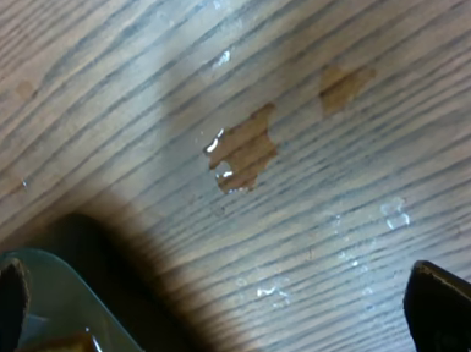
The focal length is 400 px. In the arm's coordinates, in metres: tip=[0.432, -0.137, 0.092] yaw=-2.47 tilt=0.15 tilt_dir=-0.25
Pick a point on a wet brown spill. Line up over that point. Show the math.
Wet brown spill: pixel (244, 146)
Where the gripper would land: (233, 146)
Error right in the picture ≈ 0.005 m
Error up in the picture ≈ 0.001 m
Picture right, in the arm's axes = (cos(yaw), sin(yaw)) = (cos(-2.47), sin(-2.47)) = (-0.783, -0.622)
Picture up, in the arm's axes = (-sin(yaw), cos(yaw)) = (0.622, -0.783)
Move = error right * picture right + error up * picture up = 0.005 * (-0.783, -0.622) + 0.001 * (0.622, -0.783) = (-0.003, -0.004) m
Target = tip + move = (0.432, -0.137) + (-0.003, -0.004) = (0.429, -0.141) m
Distance to move = sqrt((-0.003)^2 + (-0.004)^2) = 0.005 m
Lined up to begin with (within 0.02 m)? 0.005 < 0.02, so yes
